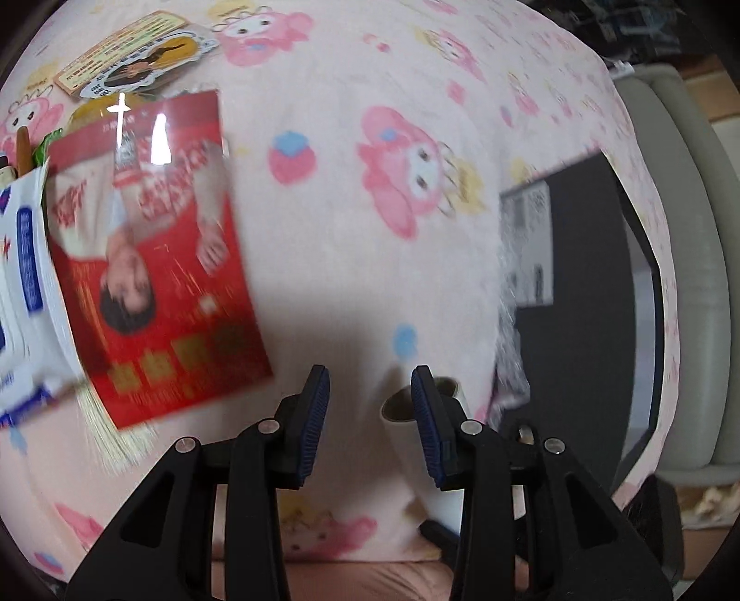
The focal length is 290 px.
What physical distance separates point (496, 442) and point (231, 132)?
0.175 m

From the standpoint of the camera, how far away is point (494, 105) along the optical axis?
222 mm

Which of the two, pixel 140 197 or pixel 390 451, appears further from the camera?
pixel 390 451

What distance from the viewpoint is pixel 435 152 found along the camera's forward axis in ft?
0.554

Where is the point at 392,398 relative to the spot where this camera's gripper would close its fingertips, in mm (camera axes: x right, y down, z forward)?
(13, 16, 12)

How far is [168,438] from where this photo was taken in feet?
0.314

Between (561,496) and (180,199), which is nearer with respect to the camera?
(561,496)

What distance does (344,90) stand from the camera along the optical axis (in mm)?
145

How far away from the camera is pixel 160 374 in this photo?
0.093 metres

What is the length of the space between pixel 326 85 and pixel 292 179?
7.6 centimetres

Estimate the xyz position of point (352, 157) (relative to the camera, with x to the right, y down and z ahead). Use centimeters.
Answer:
(-0.9, -8.0, 14.4)

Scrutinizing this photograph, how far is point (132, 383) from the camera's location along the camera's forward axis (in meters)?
0.086

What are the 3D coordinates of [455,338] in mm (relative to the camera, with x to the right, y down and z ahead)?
(53, 22, 166)

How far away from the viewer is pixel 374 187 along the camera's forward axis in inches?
5.83

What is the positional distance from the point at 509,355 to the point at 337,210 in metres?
0.154

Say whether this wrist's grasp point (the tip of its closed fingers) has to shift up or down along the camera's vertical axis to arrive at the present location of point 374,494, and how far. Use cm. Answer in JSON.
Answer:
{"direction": "down", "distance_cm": 8.3}

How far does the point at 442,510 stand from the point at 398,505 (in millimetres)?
42

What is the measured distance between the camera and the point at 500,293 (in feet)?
0.617

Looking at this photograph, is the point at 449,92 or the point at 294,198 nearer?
the point at 294,198

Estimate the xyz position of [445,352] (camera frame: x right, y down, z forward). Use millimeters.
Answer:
(45, 30, 162)

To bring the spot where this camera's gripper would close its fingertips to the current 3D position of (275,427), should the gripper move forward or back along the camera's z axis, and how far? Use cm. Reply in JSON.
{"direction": "back", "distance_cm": 5.4}

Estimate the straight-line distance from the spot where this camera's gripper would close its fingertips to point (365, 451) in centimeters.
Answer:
4.9

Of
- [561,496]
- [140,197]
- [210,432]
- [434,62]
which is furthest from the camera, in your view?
[434,62]

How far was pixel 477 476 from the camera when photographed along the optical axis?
0.180 ft

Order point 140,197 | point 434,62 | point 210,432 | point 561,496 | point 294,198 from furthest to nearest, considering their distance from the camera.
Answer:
point 434,62
point 294,198
point 210,432
point 140,197
point 561,496

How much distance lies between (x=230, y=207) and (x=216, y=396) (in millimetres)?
82
